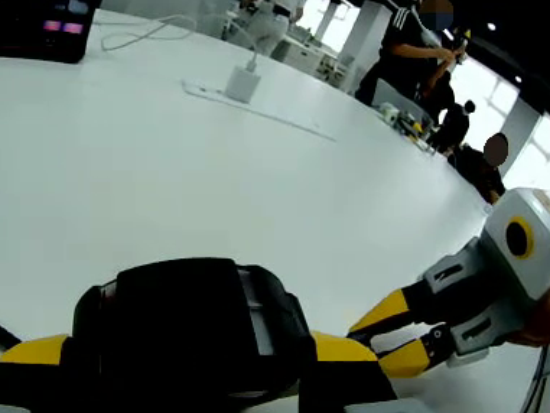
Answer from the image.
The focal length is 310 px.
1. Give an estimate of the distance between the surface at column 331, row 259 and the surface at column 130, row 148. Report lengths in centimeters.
about 21.0 cm
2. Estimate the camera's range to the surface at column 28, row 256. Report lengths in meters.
about 0.128 m
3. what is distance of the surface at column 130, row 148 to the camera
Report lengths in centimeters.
about 25.0 cm
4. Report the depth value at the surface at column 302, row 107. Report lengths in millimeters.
about 652 mm
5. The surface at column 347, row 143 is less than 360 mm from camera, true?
nope
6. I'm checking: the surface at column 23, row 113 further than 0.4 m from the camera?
nope
